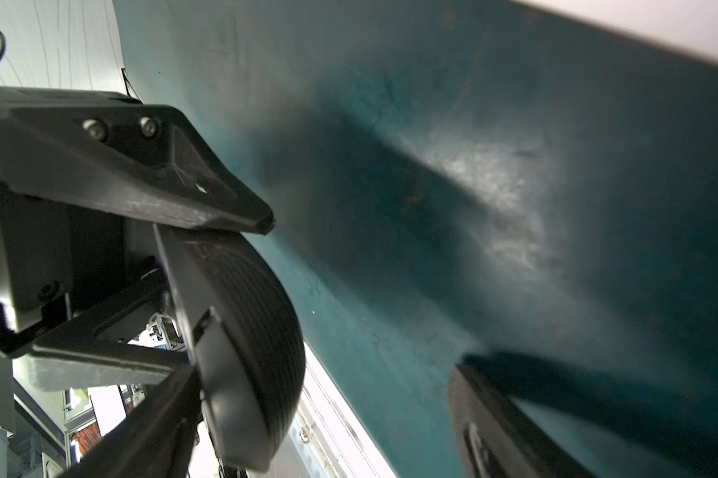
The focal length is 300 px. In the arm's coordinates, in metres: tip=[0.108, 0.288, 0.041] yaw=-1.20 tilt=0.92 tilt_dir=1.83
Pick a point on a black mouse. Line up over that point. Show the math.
Black mouse: at (249, 337)
Spot straight below the gripper: (320, 384)
Gap right in the picture ≈ -0.002 m
Gap up in the picture ≈ 0.028 m
Picture right, in the arm's axes = (cos(yaw), sin(yaw)) = (cos(-1.20), sin(-1.20)) = (0.362, -0.932)
Picture up, in the arm's axes = (-sin(yaw), cos(yaw)) = (0.932, 0.362)
Move = gap right · picture right + gap up · picture up = -0.002 · (0.362, -0.932) + 0.028 · (0.932, 0.362) = (0.025, 0.012) m
New position = tip + move = (0.108, 0.288) + (0.025, 0.012) = (0.133, 0.300) m
Distance to move = √(0.025² + 0.012²) = 0.028 m
Lined up already (within 0.02 m)? 0.028 ≥ 0.02, so no
